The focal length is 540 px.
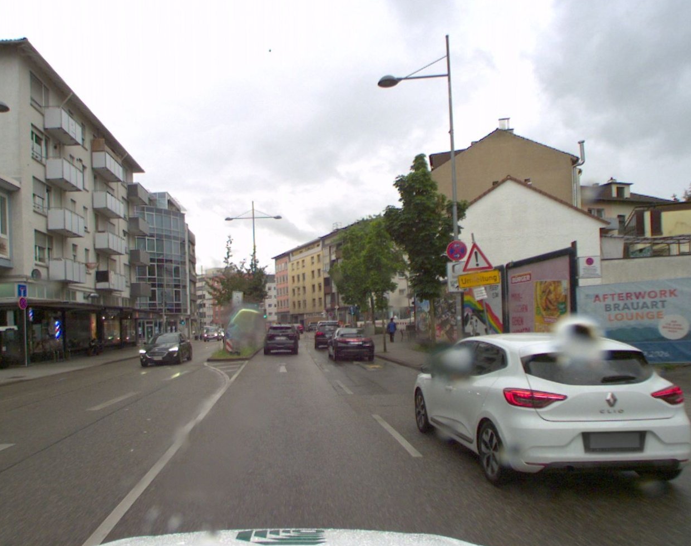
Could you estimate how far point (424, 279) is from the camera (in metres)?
19.0

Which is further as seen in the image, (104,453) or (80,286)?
(80,286)

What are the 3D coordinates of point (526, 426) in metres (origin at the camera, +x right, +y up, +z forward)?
(1.49, -1.30, 4.73)

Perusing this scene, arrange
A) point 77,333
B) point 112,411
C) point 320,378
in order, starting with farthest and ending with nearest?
point 77,333, point 320,378, point 112,411

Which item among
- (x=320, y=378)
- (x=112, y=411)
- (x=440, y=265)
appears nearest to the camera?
(x=112, y=411)

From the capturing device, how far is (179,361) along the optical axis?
77.0 feet

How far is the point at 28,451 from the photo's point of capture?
601cm

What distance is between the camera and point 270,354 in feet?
89.8

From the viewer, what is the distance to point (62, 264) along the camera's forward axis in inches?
1109

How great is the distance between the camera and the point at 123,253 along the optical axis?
39749 millimetres

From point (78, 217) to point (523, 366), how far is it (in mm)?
31171

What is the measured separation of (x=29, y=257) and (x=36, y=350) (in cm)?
500

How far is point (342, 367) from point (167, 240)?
2050 inches

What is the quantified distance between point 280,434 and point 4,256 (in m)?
23.7

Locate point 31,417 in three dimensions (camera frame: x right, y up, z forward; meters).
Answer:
(-5.55, -2.50, 8.66)

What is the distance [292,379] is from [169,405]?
5163mm

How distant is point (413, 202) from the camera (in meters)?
18.3

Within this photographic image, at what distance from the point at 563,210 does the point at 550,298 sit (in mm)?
23570

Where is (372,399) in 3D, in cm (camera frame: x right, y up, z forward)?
(48, -254, 1093)

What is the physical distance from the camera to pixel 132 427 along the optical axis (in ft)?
25.0

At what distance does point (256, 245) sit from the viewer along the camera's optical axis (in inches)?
1585

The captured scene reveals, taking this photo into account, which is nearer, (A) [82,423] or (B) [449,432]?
(B) [449,432]

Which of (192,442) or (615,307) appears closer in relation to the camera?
(192,442)
